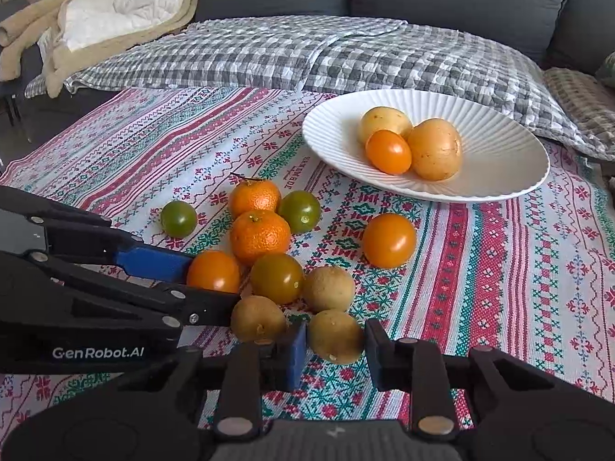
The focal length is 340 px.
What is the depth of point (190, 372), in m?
0.076
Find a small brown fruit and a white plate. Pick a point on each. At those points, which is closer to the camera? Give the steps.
Small brown fruit: pixel (335, 336), depth ~ 13.7 cm
White plate: pixel (507, 156), depth ~ 26.6 cm
Comparison: 13.7 < 26.6
Closer to the camera: small brown fruit
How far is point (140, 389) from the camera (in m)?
0.069
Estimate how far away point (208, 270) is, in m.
0.177
